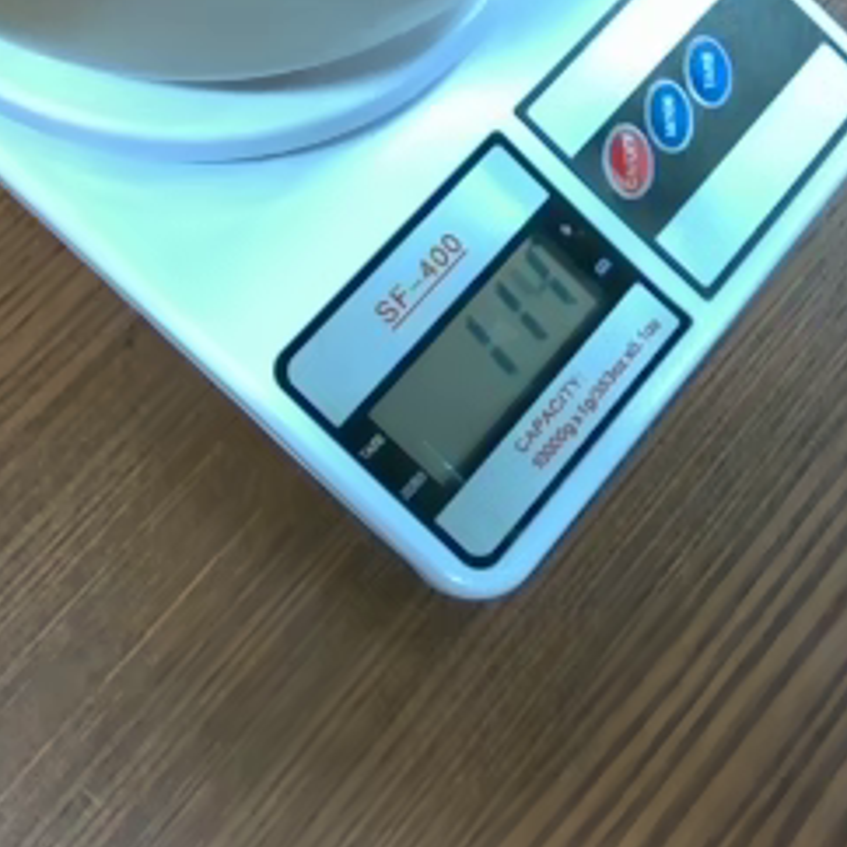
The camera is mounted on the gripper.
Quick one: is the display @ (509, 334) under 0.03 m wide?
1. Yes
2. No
1.
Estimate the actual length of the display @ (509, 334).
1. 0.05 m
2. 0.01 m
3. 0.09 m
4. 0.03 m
1.
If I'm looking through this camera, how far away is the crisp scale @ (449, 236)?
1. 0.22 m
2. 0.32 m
1.
